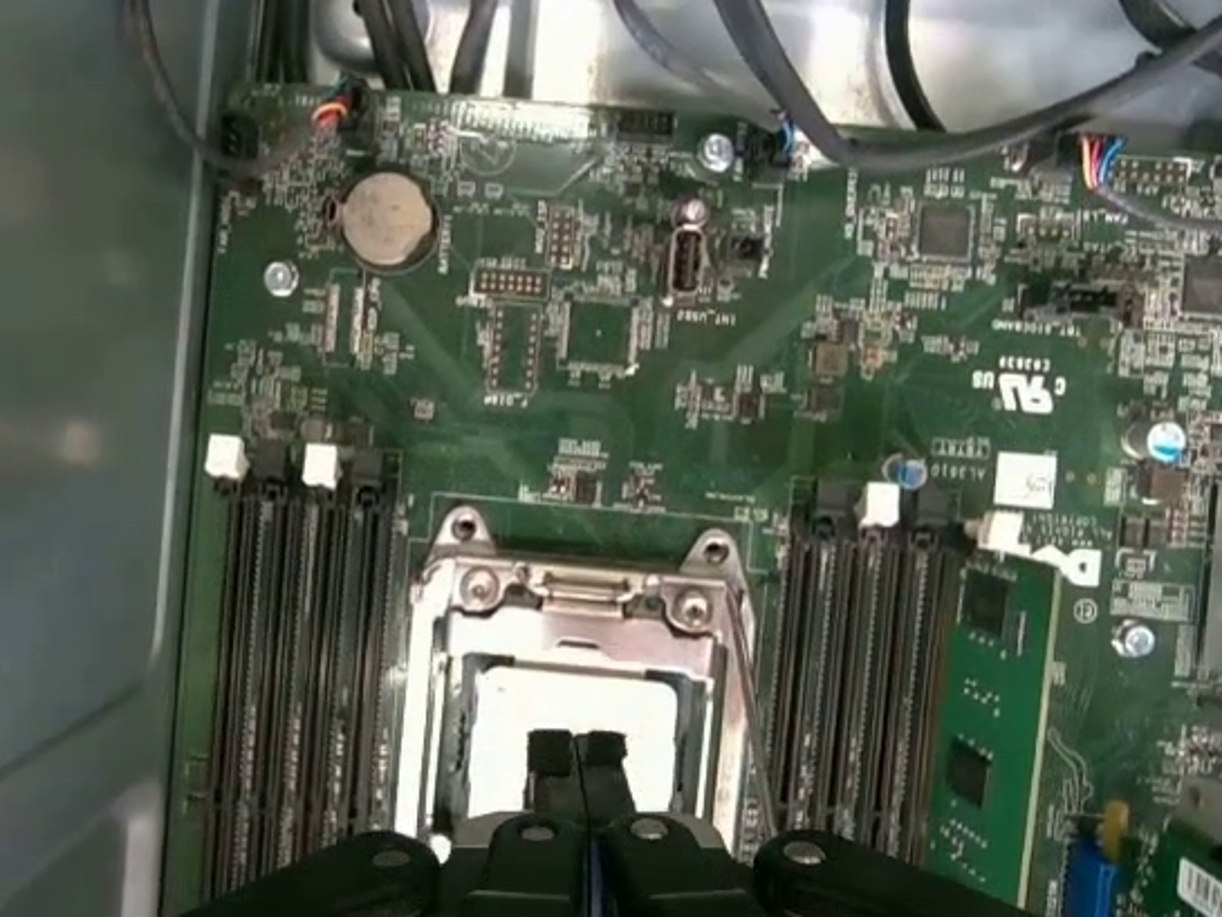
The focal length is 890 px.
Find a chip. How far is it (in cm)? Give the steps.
Location: (1209, 274)
Edge pixels: (1210, 256), (1210, 315)
Size in the image = 315 - 256 = 59 px
Real size ≈ 1.3 cm
Distance from the camera = focal length * real size / size in the image = 890 * 1.3 / 59 = 19.6 cm
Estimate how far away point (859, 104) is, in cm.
20.8
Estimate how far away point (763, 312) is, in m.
0.20
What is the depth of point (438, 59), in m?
0.21
